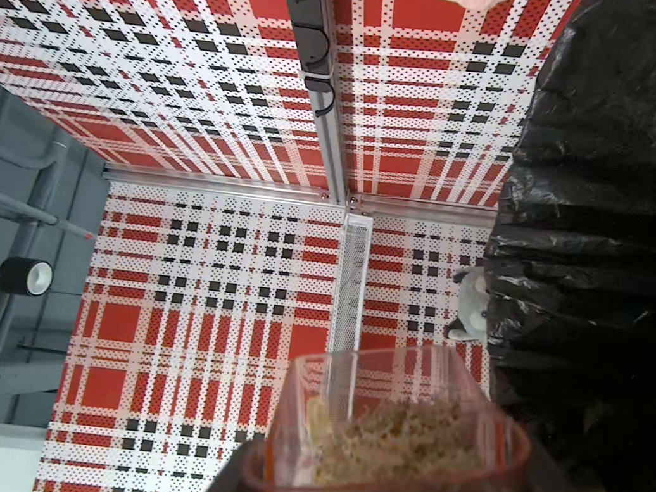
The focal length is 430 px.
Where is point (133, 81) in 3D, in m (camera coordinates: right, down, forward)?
(-0.265, -0.215, 0.627)

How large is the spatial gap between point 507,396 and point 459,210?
2.335 ft

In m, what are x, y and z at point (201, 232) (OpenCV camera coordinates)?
(-0.265, -0.030, 0.963)

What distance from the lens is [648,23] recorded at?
0.153m

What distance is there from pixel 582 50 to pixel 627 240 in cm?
9.5

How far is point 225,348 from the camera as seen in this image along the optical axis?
0.900 meters

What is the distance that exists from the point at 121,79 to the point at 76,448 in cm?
66.0

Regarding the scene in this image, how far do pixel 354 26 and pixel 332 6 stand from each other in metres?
0.040

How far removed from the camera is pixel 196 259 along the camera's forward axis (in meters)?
0.951

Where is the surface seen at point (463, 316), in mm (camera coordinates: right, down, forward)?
(224, 107, 676)

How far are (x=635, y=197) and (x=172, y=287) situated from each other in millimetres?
885

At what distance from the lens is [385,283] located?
89.6cm

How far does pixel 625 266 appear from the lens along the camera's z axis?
0.207 metres

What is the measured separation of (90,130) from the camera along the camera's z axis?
2.743ft

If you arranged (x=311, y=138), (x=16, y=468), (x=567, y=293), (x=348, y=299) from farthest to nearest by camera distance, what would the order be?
(x=16, y=468), (x=348, y=299), (x=311, y=138), (x=567, y=293)

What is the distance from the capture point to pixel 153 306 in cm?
93.7

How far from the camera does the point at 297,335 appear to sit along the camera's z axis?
0.890 metres

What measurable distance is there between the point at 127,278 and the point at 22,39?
49.1cm

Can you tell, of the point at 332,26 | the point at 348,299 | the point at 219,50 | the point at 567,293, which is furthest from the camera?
the point at 348,299

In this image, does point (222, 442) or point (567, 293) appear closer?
point (567, 293)

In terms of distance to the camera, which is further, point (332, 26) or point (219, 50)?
point (219, 50)

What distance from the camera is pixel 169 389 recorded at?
0.895m

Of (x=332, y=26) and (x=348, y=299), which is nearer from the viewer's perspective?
(x=332, y=26)
